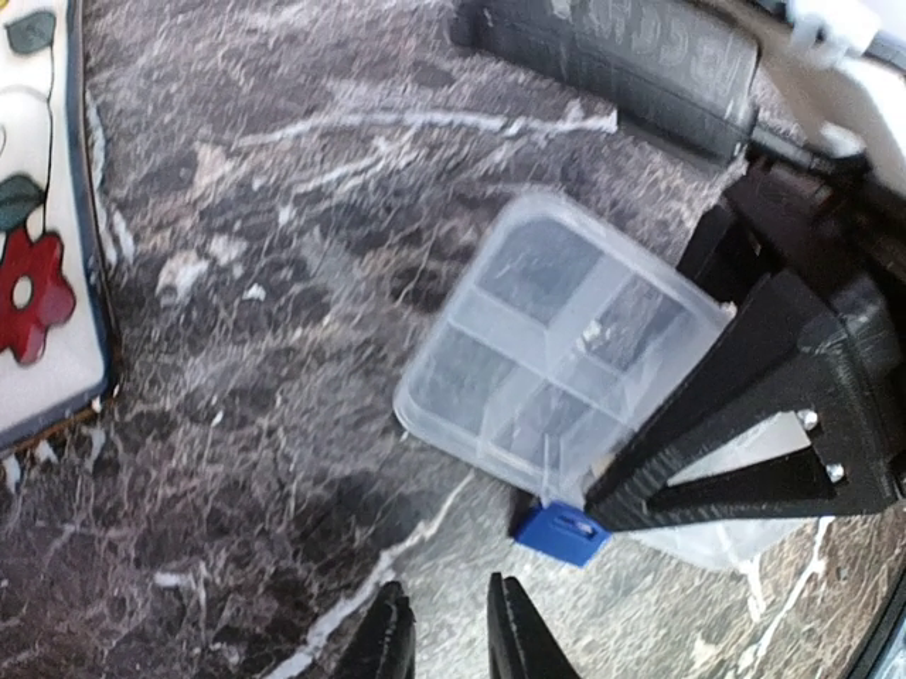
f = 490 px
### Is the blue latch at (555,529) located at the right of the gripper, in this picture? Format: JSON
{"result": true}

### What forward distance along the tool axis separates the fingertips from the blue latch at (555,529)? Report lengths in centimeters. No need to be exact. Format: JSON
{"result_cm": 3}

